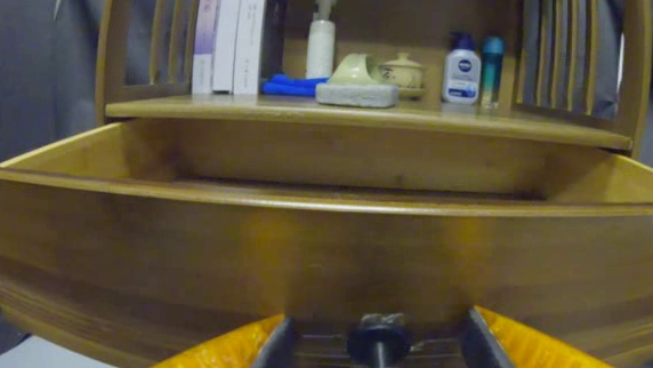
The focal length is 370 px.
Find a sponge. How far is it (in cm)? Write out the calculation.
Pixel: (335, 94)
Edge pixels: (315, 94), (397, 95)
Span in the image = √((397 - 315)² + (95 - 94)²) = 82 px
Actual span ≈ 7.5 cm
Distance from the camera = focal length × actual span / span in the image = 370 × 7.5 / 82 = 33.8 cm
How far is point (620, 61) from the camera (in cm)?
84.5
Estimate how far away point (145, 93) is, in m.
0.343
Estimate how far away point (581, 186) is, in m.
0.358
